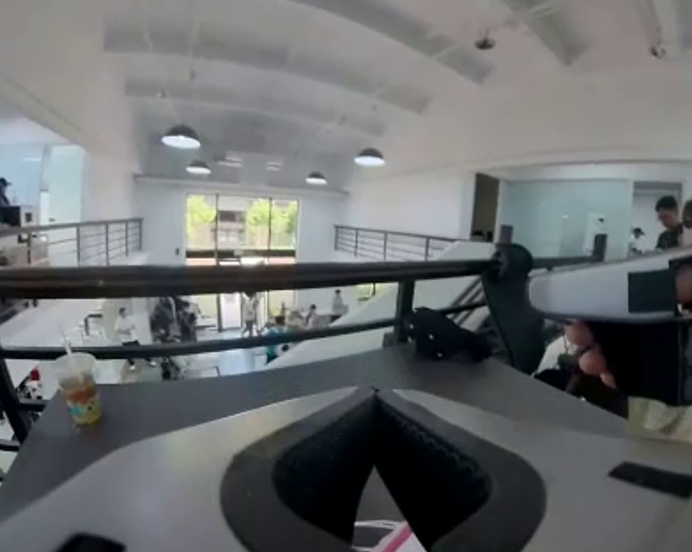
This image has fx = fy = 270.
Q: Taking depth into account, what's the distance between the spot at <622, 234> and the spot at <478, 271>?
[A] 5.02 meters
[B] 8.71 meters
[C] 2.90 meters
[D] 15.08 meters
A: A
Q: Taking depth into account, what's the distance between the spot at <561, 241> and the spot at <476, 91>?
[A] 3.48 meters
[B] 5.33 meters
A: A
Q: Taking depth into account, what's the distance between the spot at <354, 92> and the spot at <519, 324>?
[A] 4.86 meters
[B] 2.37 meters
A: A
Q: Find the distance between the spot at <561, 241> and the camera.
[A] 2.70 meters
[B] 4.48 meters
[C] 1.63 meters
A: B
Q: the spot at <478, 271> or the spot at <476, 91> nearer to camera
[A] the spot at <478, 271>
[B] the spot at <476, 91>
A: A
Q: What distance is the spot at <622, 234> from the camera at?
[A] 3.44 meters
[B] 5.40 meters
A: A
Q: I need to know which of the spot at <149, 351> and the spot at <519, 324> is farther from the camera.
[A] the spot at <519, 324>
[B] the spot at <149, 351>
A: A
